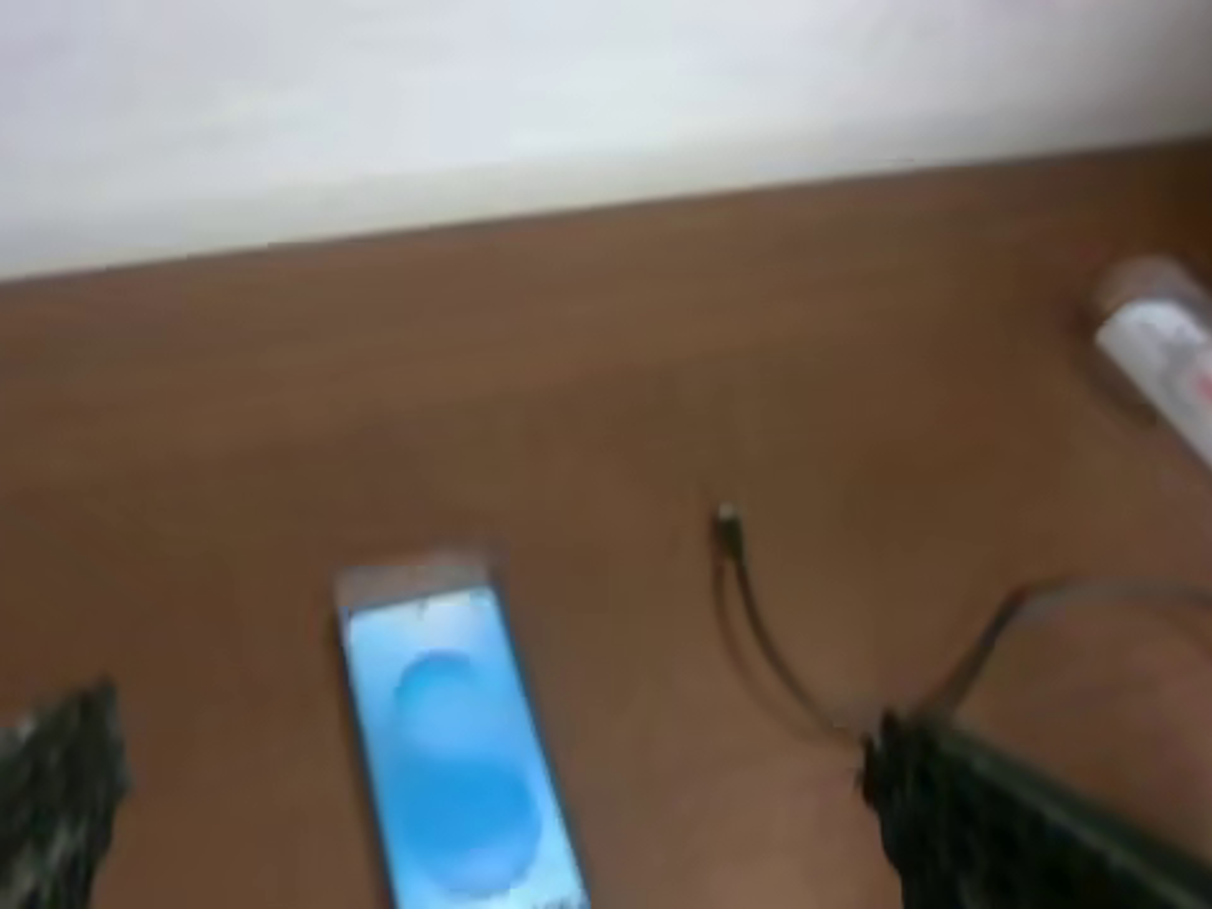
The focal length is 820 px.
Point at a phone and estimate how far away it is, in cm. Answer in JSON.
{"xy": [478, 849], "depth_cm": 33.4}
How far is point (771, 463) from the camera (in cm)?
47.1
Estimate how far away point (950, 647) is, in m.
0.42
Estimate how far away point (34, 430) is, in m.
0.42
